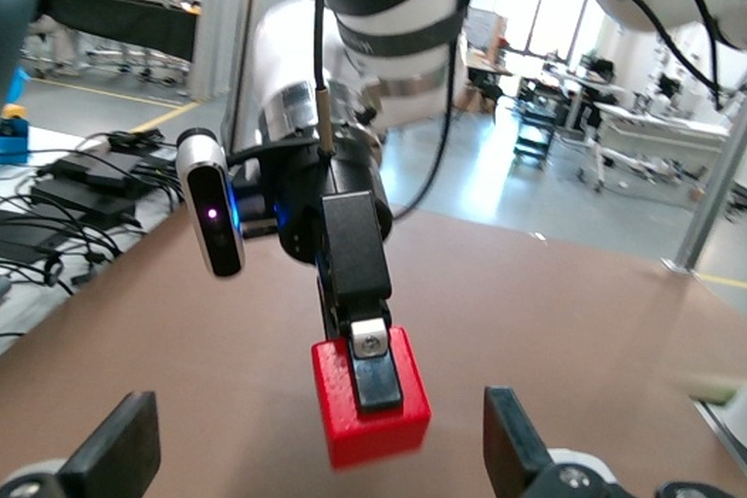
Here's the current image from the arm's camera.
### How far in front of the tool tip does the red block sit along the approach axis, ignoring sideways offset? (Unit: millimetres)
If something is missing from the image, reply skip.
132 millimeters

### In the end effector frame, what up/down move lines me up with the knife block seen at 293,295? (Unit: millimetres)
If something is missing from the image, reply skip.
skip

